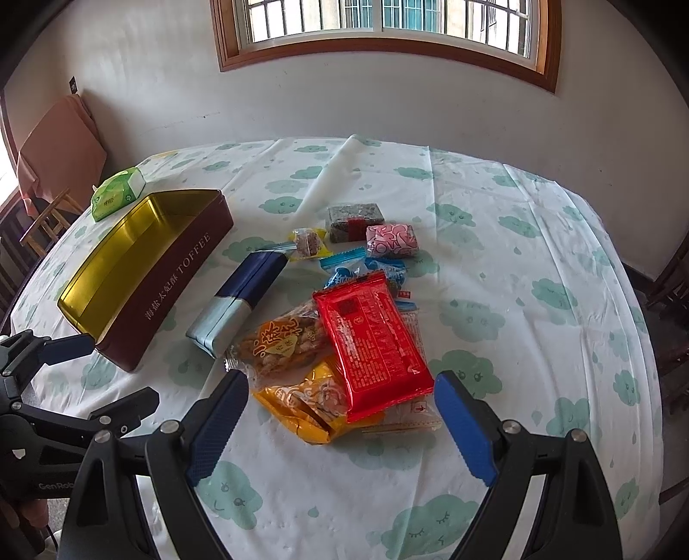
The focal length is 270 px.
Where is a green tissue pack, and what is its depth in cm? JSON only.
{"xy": [123, 189], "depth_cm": 39.0}
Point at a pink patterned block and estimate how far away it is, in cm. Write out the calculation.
Position in the image: (388, 240)
Opposite edges: (367, 240), (417, 240)
Span in the image = 417 - 367 = 50 px
True span: about 5.0 cm
Depth = focal length * true span / span in the image = 270 * 5.0 / 50 = 27.0 cm
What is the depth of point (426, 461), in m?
0.151
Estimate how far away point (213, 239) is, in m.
0.287
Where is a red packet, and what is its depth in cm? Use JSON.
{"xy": [386, 372], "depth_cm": 16.0}
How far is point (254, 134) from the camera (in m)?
1.139
